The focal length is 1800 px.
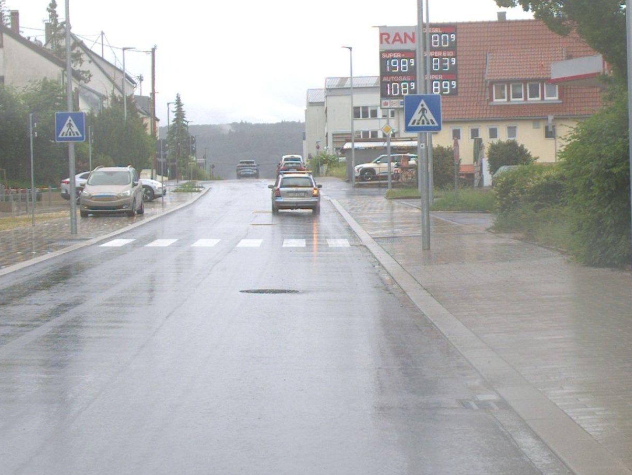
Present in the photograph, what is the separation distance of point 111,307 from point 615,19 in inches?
620

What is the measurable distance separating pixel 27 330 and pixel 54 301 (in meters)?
0.98

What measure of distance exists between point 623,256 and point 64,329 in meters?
21.8

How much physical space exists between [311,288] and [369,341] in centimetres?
156

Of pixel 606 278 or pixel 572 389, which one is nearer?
pixel 572 389

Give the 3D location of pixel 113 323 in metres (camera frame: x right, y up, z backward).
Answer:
(-5.18, -2.20, -46.11)

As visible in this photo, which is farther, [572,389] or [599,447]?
[572,389]

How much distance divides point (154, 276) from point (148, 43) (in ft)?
19.4

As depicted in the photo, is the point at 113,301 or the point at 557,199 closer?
the point at 557,199

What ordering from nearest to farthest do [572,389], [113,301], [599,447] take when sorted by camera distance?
[599,447] → [572,389] → [113,301]

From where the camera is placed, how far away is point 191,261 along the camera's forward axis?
151ft

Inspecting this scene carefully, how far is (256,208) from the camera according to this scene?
118ft

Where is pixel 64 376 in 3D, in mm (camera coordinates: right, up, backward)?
(-6408, -3503, -45931)

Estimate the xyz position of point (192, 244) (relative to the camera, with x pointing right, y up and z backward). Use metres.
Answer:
(-3.15, -0.17, -46.12)

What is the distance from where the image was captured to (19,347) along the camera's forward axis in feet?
150

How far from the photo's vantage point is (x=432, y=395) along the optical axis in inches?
1418

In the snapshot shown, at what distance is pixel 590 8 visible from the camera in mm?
38256

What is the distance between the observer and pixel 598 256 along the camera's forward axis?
28.9 m

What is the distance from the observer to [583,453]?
33.2 feet

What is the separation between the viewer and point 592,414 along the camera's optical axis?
1171 centimetres

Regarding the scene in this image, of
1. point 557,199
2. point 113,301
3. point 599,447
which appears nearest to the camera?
point 599,447

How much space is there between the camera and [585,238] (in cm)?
3021

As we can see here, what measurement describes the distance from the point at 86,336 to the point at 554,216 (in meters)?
13.9
